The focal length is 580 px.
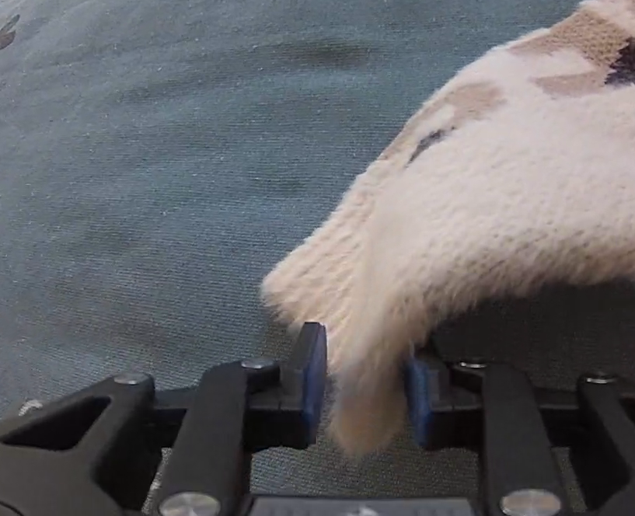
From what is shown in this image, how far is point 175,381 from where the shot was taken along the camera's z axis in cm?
22.9

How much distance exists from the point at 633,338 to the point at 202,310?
0.541ft

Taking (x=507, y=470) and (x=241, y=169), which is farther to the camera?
(x=241, y=169)

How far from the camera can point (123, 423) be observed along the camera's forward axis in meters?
0.082

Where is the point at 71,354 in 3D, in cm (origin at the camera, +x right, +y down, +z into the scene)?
(-11.5, 4.7, 25.2)

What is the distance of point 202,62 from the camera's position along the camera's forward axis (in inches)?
11.27

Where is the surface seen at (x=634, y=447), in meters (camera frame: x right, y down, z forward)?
(0.043, 0.027, 0.069)

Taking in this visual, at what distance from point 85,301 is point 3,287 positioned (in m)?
0.068

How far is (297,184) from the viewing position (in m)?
0.241

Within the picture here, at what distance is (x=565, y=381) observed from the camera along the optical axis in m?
0.176

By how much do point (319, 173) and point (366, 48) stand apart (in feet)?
0.217

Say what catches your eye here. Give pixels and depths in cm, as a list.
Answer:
- blue-green bedspread [133, 64]: 30.8 cm

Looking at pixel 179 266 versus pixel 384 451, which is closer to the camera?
pixel 384 451

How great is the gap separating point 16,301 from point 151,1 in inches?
7.70

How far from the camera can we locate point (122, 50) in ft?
1.040

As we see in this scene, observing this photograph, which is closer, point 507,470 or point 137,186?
point 507,470

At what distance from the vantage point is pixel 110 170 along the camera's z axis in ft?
0.927

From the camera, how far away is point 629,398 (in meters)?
0.084
